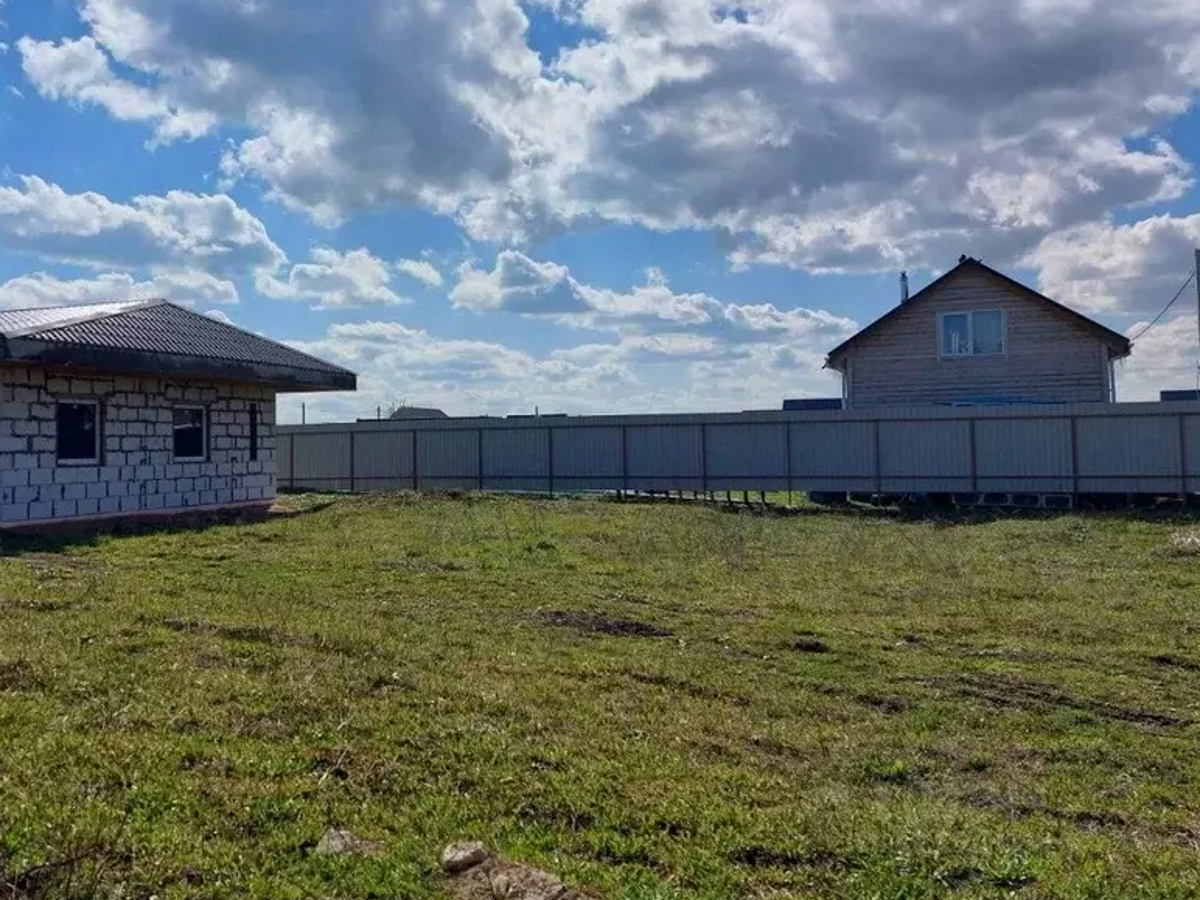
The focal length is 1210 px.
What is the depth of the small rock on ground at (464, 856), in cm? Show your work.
Edges: (439, 863), (488, 849)
Real size ~ 19.3 cm
Size in the image = sqrt((488 - 439)**2 + (863 - 849)**2) = 51 px
Distance from the camera = focal length * real size / size in the image = 1210 * 19.3 / 51 = 457.9 cm
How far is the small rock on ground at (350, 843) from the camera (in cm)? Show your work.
Edges: (315, 844), (377, 844)
Real size ~ 23.8 cm
Size in the image = 377 - 315 = 62 px
Distance from the camera = focal length * real size / size in the image = 1210 * 23.8 / 62 = 464.5 cm
